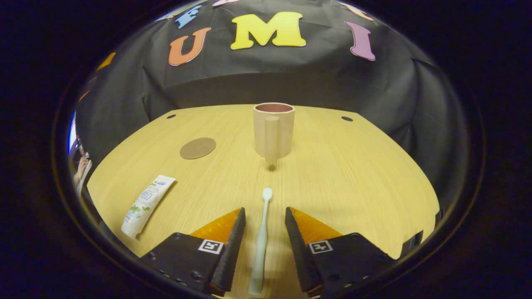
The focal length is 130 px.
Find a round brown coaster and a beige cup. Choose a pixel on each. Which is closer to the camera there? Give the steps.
Round brown coaster: pixel (198, 148), depth ~ 27.2 cm
Beige cup: pixel (273, 131), depth ~ 18.4 cm
Compare the depths: 18.4 < 27.2
Answer: beige cup
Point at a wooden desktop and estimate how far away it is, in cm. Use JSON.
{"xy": [353, 174], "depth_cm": 20.6}
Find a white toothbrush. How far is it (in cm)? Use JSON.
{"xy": [262, 241], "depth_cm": 11.3}
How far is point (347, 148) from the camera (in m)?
0.279
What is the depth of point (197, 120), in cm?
43.1
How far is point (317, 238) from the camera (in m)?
0.076
